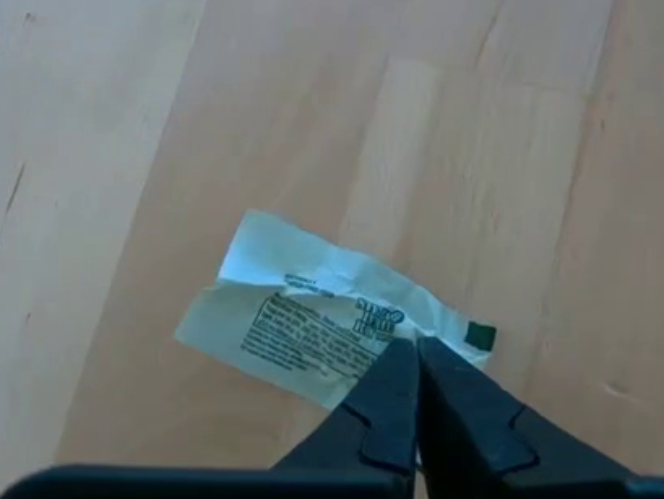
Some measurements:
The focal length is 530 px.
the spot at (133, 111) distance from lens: 0.108 m
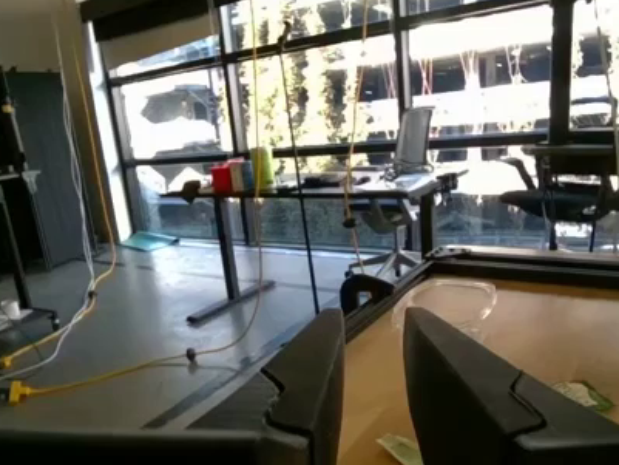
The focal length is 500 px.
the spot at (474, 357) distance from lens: 0.077 m
